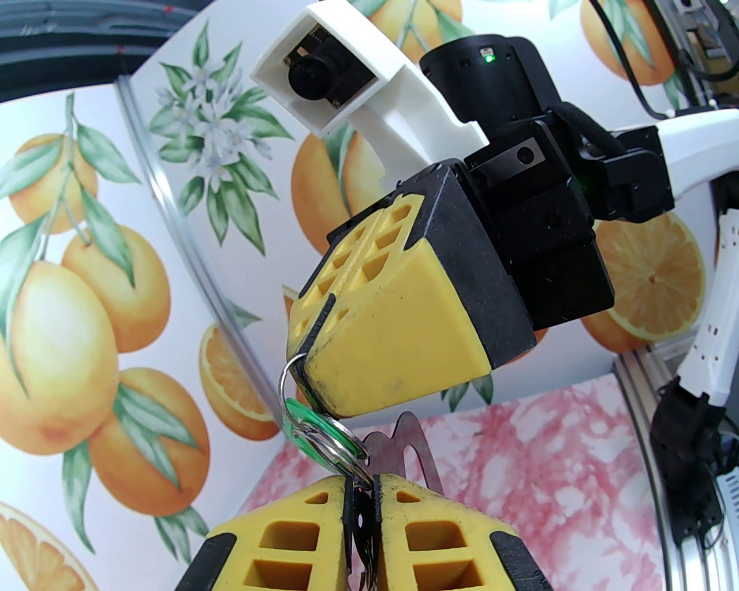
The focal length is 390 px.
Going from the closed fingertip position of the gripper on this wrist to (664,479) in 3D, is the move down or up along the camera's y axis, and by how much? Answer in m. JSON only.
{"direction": "down", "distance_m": 0.181}

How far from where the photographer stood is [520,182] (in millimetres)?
119

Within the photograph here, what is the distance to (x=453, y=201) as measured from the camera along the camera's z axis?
0.321 ft

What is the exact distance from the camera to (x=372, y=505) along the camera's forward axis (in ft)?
0.276

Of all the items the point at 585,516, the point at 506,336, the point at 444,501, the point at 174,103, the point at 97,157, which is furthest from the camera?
the point at 174,103

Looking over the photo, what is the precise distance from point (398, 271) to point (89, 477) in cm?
63.1

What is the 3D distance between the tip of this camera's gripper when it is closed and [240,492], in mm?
748

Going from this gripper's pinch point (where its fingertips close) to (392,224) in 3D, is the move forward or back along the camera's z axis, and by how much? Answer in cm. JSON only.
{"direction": "forward", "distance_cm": 1.9}

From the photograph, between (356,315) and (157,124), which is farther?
(157,124)

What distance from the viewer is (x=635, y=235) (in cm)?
50.5

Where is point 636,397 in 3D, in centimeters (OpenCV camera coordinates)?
(43.8, 15.9, 48.1)

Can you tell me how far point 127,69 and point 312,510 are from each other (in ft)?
10.839

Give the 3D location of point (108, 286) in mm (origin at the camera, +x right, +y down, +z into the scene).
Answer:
(-449, -19, 581)

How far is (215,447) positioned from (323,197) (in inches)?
20.58

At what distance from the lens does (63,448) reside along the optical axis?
0.417m

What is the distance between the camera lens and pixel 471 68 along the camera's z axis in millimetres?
162

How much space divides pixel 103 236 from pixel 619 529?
0.911m

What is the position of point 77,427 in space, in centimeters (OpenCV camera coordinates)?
(-44.4, 20.4, 45.4)

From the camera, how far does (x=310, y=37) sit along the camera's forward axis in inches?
4.35

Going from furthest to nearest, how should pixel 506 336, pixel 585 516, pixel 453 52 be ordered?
pixel 585 516 > pixel 453 52 > pixel 506 336

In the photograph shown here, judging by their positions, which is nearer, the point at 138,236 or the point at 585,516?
the point at 585,516

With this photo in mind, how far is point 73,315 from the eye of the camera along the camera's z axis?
502mm

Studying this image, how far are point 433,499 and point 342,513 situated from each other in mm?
20

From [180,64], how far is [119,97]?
0.593ft

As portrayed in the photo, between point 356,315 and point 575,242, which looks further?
point 575,242

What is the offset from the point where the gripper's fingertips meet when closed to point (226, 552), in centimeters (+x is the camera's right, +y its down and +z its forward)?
(-1.9, 0.0, -3.7)

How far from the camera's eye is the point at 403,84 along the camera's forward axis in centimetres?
12.9
